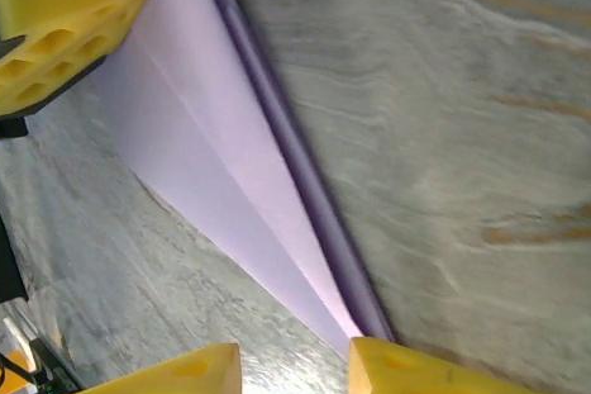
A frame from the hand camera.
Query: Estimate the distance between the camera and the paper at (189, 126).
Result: It's roughly 14.1 centimetres from the lens.
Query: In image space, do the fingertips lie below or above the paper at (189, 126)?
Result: In the 2D image, the fingertips are below the paper at (189, 126).
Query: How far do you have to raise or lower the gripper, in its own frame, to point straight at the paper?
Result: Go 2.5 centimetres up.
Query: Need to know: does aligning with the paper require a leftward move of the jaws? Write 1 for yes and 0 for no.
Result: 1
